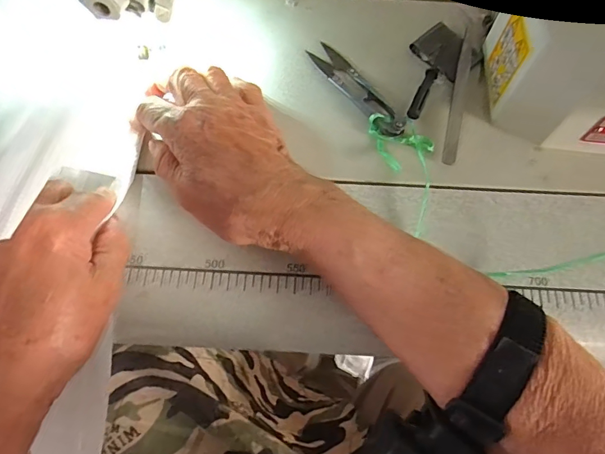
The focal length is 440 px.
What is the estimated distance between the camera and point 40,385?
200mm

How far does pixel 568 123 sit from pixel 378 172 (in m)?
0.127

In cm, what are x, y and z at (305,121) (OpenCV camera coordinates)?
(0.2, -7.5, 31.3)

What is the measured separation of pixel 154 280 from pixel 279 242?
0.085 meters

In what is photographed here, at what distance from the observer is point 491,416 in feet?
0.679

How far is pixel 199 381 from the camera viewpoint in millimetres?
453

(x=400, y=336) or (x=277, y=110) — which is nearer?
(x=400, y=336)

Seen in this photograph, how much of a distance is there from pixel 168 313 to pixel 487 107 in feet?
0.861

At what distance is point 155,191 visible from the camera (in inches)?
11.40

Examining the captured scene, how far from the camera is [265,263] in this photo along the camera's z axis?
272mm

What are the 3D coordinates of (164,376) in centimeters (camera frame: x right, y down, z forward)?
(-13.3, 14.4, 42.4)

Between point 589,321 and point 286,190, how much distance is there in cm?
20.1

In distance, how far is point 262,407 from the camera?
0.526 m

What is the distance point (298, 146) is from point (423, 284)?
134 mm

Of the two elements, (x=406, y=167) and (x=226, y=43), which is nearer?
(x=406, y=167)

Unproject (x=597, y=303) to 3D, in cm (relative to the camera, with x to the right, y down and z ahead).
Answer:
(18.1, 4.7, 26.4)

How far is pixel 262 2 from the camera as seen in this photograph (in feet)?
1.160

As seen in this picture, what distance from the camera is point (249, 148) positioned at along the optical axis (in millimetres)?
247

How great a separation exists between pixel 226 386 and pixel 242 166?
32.4cm

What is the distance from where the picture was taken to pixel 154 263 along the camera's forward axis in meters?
0.271

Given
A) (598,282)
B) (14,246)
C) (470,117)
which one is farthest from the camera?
(470,117)

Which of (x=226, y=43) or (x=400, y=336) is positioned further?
(x=226, y=43)

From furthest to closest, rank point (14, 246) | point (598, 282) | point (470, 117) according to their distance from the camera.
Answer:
point (470, 117) → point (598, 282) → point (14, 246)
